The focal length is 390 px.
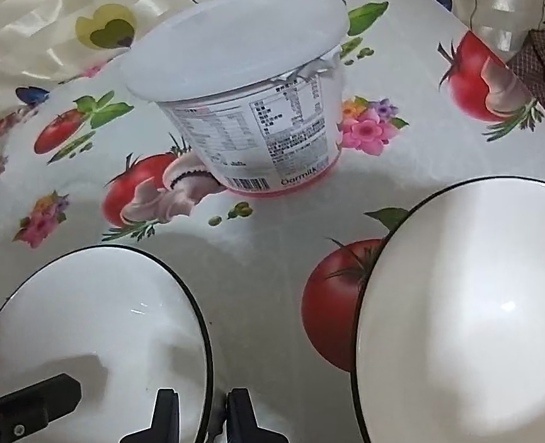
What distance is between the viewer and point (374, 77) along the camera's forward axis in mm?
262

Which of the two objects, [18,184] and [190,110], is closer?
[190,110]

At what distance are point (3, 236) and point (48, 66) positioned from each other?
0.241m

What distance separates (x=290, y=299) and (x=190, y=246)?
0.068 metres

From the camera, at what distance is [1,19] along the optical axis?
31.4 cm

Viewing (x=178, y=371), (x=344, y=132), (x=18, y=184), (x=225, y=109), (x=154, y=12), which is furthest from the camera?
(x=154, y=12)

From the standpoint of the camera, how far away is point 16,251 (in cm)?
25.8

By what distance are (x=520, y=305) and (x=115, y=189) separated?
257 millimetres

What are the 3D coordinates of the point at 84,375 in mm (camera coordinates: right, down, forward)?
(-84, 67, 148)

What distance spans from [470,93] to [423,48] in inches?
2.17

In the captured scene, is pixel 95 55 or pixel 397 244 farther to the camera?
pixel 95 55

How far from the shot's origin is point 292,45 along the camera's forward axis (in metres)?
0.153

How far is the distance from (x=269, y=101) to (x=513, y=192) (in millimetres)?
104

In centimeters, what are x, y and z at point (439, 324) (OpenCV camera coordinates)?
(6.5, 3.5, 13.5)

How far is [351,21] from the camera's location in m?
0.301

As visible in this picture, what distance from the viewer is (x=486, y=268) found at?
12.9 cm

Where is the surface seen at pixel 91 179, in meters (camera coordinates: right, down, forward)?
(-0.140, -0.037, 0.282)

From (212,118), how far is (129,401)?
129 millimetres

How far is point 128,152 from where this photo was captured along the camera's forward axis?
28.9cm

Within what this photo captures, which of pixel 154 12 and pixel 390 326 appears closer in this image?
pixel 390 326

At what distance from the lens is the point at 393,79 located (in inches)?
9.95

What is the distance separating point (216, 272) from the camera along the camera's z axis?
7.86 inches

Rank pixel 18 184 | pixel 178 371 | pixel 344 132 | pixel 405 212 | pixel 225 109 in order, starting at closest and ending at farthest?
pixel 178 371 → pixel 225 109 → pixel 405 212 → pixel 344 132 → pixel 18 184
